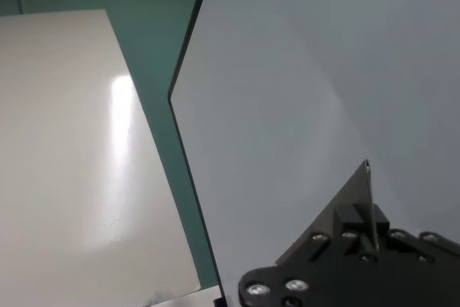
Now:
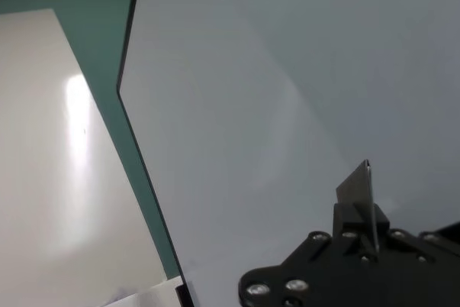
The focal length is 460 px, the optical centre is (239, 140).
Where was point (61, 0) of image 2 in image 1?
[113, 1]
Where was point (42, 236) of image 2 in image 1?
[82, 232]
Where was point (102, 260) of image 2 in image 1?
[138, 261]
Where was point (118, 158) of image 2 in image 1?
[159, 160]
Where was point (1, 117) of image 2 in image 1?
[50, 112]
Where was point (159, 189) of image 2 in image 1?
[204, 197]
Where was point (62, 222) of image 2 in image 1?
[102, 220]
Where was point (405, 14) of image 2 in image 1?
out of view
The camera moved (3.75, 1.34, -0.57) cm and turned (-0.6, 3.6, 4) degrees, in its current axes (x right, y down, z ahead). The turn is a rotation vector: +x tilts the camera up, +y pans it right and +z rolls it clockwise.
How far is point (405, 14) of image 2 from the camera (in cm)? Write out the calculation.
In image 1: out of view, so can't triangulate
Estimated depth ≈ 27.0 cm
